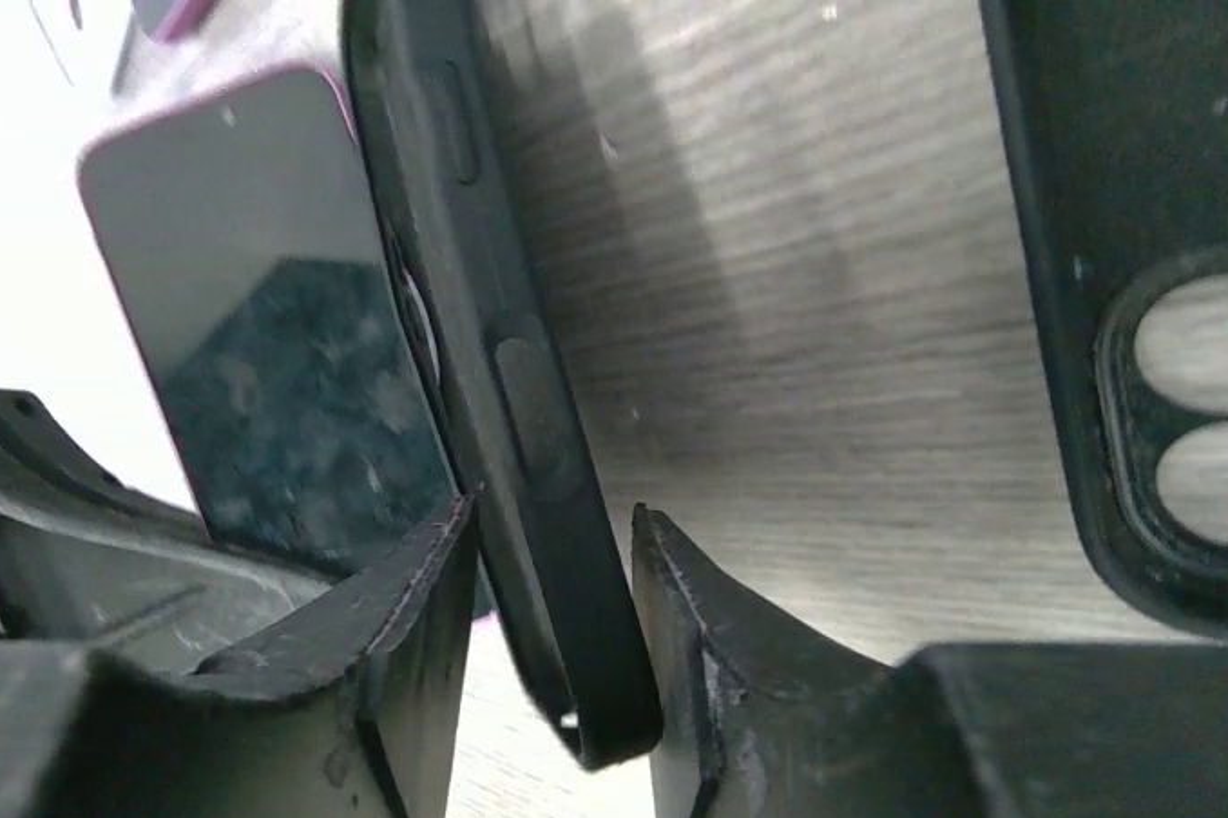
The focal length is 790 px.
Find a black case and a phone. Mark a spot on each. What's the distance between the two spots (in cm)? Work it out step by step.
Black case: at (515, 442), depth ~ 11.9 cm
Phone: at (281, 342), depth ~ 19.1 cm
Difference across the image ~ 6.6 cm
Depth difference = 19.1 - 11.9 = 7.2 cm
Straight-line distance = sqrt(difference across the image**2 + depth difference**2) = sqrt(6.6**2 + 7.2**2) = 9.8 cm
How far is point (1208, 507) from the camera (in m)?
0.10
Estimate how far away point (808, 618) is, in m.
0.15
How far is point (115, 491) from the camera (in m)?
0.20
